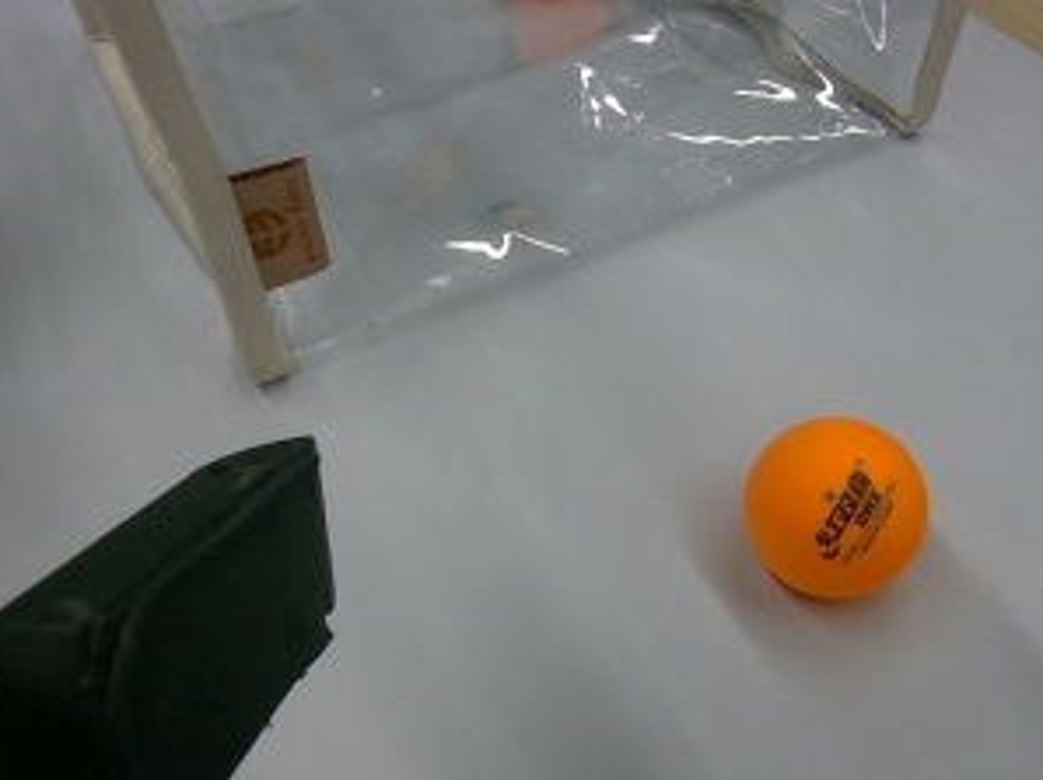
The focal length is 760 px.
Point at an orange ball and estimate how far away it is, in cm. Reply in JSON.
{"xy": [838, 487], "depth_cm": 15.2}
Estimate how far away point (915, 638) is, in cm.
17.3
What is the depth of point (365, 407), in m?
0.203
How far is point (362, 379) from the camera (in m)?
0.208
